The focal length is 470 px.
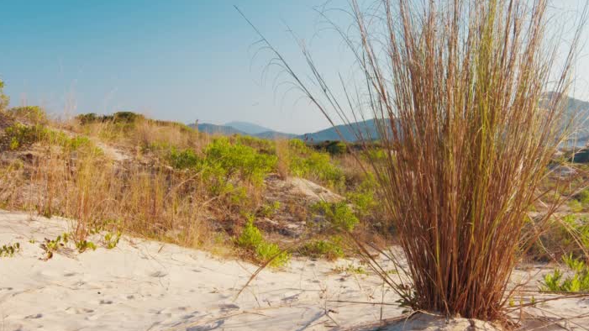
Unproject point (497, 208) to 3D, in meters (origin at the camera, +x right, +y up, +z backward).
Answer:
(0.84, -0.18, -1.81)

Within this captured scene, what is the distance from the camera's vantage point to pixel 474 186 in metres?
1.81

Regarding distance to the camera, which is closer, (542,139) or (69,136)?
(542,139)

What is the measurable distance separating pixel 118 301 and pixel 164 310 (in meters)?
0.35

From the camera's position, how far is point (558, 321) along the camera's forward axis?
1.97 m

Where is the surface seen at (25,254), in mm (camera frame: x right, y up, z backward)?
(-1883, -640, -3628)

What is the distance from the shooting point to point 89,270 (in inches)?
140

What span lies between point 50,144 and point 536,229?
5.68 m

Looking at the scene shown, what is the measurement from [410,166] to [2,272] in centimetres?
277

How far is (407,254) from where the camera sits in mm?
2065

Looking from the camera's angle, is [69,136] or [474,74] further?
[69,136]

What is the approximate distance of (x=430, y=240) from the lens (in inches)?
76.2

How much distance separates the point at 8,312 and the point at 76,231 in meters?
1.39

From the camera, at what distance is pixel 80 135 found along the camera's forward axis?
7.79 meters

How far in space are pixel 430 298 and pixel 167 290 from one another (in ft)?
6.42

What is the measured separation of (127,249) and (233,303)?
1.59 m

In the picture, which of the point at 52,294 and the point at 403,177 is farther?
the point at 52,294

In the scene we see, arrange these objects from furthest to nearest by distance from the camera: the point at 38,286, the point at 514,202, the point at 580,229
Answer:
the point at 580,229, the point at 38,286, the point at 514,202

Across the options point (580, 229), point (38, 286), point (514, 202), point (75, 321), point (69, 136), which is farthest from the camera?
point (69, 136)

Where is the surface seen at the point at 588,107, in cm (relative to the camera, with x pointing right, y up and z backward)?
(142, 28, -208)

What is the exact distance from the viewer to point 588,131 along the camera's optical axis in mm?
2168

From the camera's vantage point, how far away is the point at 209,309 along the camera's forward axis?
283 cm

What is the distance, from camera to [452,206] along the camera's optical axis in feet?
5.95
